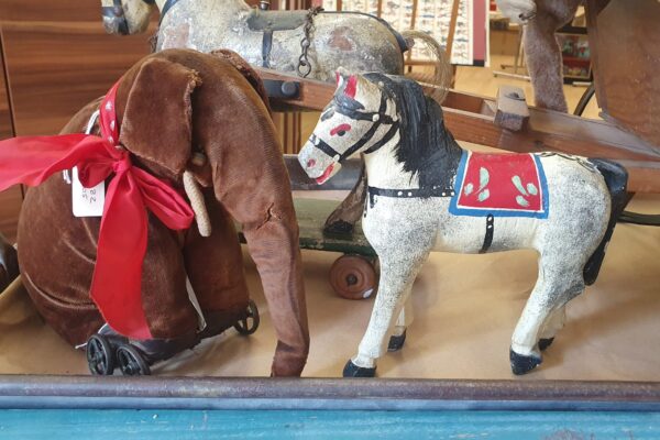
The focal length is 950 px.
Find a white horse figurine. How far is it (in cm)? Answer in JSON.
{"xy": [462, 207], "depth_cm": 93.0}
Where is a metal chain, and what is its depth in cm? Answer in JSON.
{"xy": [307, 42], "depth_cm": 114.6}
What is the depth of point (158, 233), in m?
0.917
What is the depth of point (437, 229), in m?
0.938
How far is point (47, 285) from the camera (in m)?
1.000
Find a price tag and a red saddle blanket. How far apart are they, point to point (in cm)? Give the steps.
Price tag: at (87, 197), depth: about 89.4 cm
Red saddle blanket: at (501, 186), depth: about 92.8 cm
Offset across the image: about 39.6 cm
Depth offset = 92.8 - 89.4 = 3.4 cm
Total distance = sqrt(offset across the image^2 + depth offset^2) = sqrt(39.6^2 + 3.4^2) = 39.7 cm
